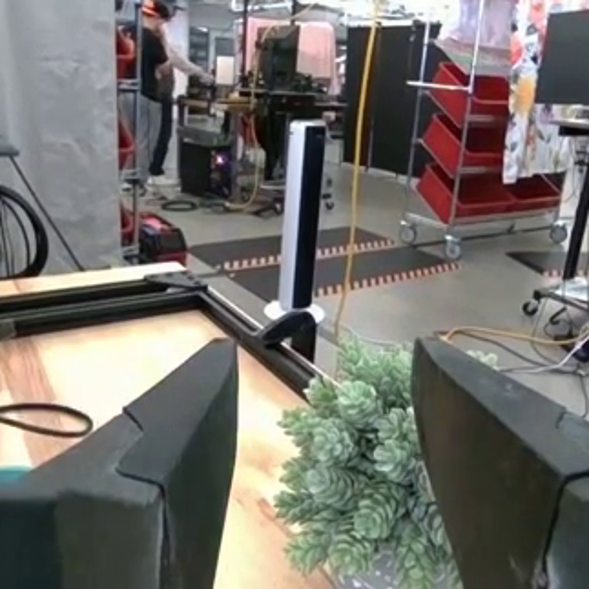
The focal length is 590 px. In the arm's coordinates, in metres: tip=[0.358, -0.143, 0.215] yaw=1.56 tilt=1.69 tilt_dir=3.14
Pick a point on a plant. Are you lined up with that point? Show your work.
Plant: at (358, 453)
Going straight down, the gripper lands: below the picture
Error right in the picture ≈ 0.036 m
Error up in the picture ≈ 0.140 m
Picture right, in the arm's axes = (cos(yaw), sin(yaw)) = (cos(1.56), sin(1.56)) = (0.011, 1.000)
Picture up, in the arm's axes = (-sin(yaw), cos(yaw)) = (-1.000, 0.011)
Move = error right × picture right + error up × picture up = 0.036 × (0.011, 1.000) + 0.140 × (-1.000, 0.011) = (-0.140, 0.038) m
Target = tip + move = (0.358, -0.143) + (-0.140, 0.038) = (0.218, -0.105) m
Length of the move = √((-0.140)² + 0.038²) = 0.145 m
Lined up (within 0.02 m)? 0.145 ≥ 0.02, so no
